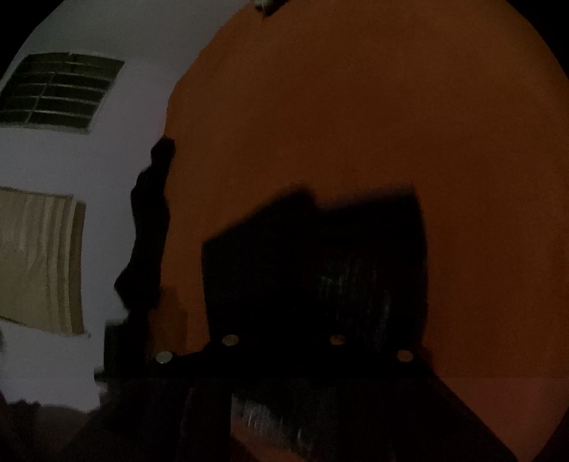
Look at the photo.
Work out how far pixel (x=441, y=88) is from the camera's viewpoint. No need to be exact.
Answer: about 4 inches
